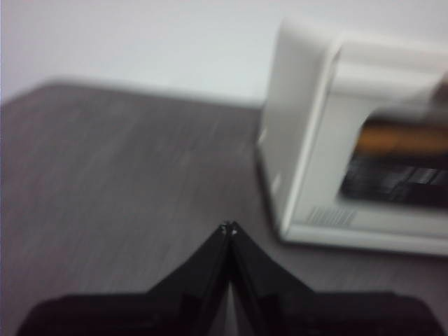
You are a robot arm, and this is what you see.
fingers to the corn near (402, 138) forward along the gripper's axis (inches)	5
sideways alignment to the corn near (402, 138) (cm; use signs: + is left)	-13
